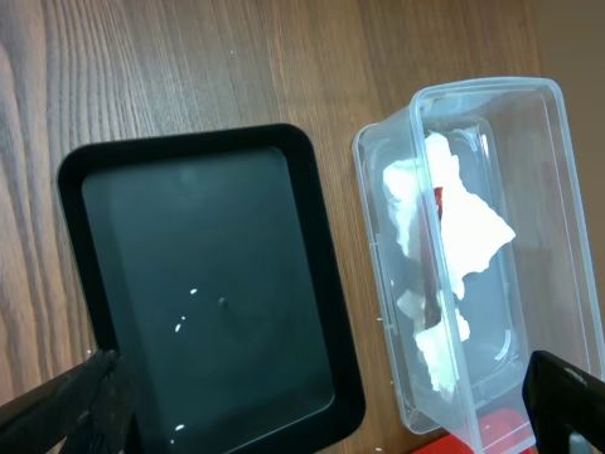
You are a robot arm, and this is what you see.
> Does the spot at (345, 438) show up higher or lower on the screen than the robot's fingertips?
lower
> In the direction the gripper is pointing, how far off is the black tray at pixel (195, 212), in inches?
9.4 in
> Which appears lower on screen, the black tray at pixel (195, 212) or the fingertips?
the fingertips
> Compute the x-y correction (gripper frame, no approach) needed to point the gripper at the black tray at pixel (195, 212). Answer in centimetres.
11.1 cm to the left, 6.6 cm down
